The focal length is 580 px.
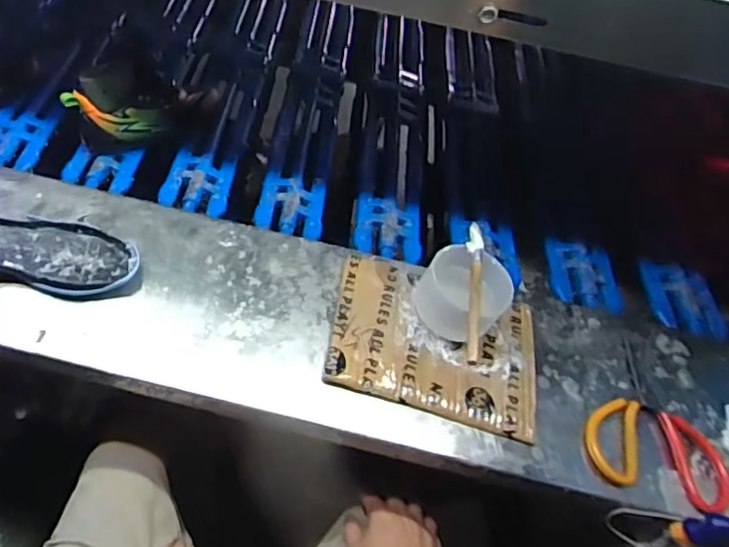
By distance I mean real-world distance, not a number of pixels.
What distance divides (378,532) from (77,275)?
17.99 inches

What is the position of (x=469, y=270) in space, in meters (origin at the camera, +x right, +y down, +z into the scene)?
(0.112, -0.007, 0.709)

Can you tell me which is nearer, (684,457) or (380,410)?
(380,410)

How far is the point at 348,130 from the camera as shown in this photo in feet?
4.525

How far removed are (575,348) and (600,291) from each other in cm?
15.5

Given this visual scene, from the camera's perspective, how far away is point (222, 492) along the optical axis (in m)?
1.321

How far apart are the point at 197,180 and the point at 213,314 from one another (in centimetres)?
24.3

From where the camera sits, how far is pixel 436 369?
0.712m

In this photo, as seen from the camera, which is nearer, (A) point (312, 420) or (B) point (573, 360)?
(A) point (312, 420)

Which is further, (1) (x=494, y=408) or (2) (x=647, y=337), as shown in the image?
(2) (x=647, y=337)

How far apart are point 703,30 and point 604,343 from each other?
0.436 metres

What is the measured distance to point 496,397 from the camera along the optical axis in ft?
2.361

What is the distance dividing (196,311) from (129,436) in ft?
2.487

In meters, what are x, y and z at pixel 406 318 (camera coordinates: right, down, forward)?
(0.043, 0.051, 0.737)

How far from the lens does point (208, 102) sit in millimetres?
886

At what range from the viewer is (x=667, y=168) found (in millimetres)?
1249

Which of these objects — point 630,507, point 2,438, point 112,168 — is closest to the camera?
point 630,507

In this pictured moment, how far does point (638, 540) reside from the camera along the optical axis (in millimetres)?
752

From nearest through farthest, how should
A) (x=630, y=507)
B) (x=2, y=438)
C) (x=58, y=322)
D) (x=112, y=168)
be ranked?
(x=58, y=322)
(x=630, y=507)
(x=112, y=168)
(x=2, y=438)

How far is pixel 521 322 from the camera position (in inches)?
31.10

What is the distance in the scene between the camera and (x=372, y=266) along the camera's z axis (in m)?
0.775

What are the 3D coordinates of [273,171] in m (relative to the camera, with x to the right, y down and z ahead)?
(-0.144, -0.160, 0.890)

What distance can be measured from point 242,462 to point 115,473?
67.7 centimetres
